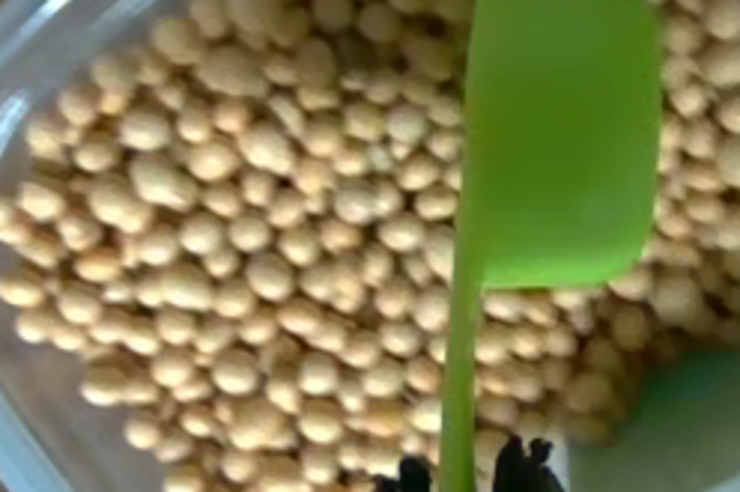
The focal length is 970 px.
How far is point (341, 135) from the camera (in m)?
0.140
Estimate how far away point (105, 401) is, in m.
0.144
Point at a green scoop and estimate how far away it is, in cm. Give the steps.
Position in the image: (556, 132)
Opposite edges: (454, 251), (630, 263)
Apparent size = √((630 − 454)² + (263 − 251)²) = 176 px
Actual size ≈ 2.3 cm
Distance = focal length × actual size ÷ apparent size = 970 × 2.3 ÷ 176 = 12.7 cm
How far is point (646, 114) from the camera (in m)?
0.119
